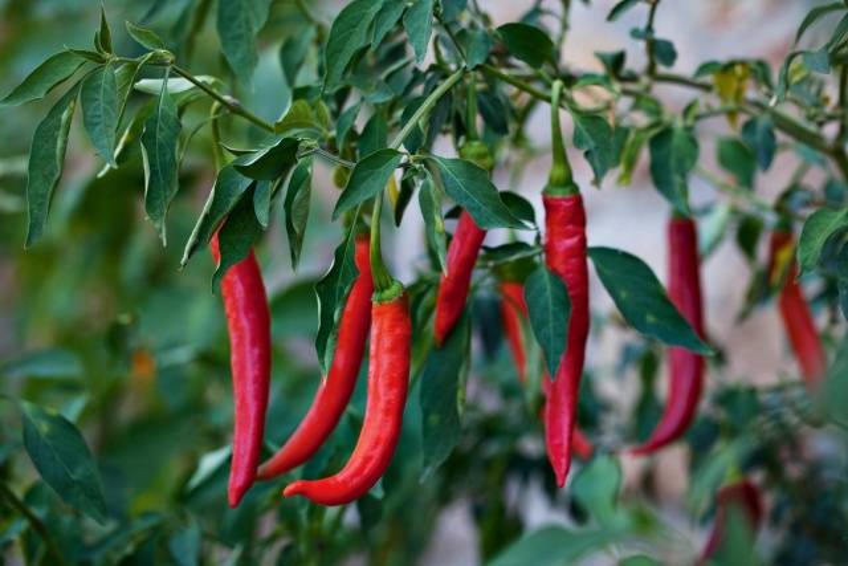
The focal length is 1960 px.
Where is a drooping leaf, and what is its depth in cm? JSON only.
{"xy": [160, 159], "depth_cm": 66.6}
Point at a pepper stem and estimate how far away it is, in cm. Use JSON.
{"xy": [559, 151], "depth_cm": 70.7}
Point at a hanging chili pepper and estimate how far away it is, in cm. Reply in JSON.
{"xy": [578, 292], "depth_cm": 70.8}
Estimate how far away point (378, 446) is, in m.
0.67
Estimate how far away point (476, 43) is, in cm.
70.2
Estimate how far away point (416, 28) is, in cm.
66.6
